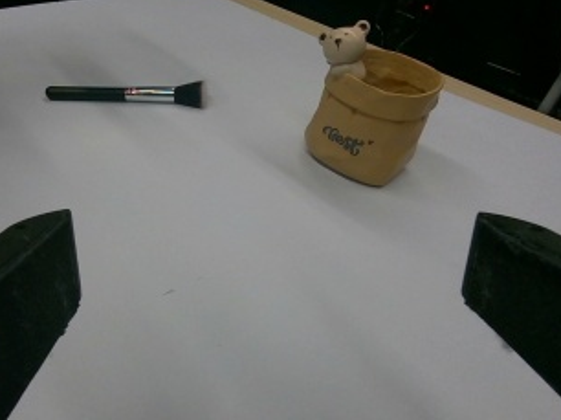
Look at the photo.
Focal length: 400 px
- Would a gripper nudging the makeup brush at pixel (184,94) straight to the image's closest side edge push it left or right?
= left
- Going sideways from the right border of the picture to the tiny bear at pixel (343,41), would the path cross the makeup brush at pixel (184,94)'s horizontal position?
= no
